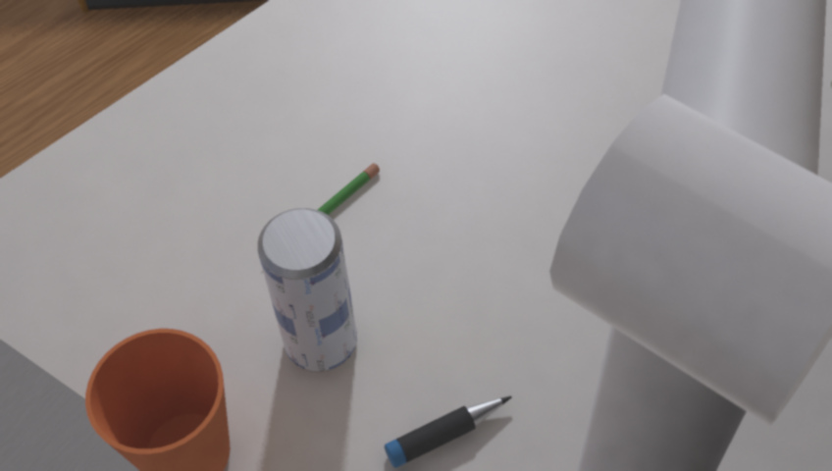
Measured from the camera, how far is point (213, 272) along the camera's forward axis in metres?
0.844

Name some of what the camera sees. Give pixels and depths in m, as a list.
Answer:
- marker (440,431): 0.748 m
- cup (161,402): 0.755 m

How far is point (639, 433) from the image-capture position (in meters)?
0.367

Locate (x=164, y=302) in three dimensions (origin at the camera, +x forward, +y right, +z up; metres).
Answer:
(0.830, -0.187, -0.050)

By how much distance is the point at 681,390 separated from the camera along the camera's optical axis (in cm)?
33.3

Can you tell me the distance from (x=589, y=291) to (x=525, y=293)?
1.698 ft

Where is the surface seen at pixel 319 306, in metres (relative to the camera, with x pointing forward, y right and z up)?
(0.717, -0.062, -0.046)

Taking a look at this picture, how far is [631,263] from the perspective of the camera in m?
0.295

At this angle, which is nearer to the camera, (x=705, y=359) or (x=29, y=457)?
(x=705, y=359)

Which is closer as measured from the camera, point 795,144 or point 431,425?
point 795,144

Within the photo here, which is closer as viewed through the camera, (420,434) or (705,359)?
(705,359)

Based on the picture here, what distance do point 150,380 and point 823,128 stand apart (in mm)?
559

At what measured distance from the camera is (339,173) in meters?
0.891

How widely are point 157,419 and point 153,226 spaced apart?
17.2 cm

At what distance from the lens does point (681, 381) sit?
0.328 meters

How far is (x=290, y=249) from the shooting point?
692 millimetres

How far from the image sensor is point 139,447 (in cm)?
74.6

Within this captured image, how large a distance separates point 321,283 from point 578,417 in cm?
20.8
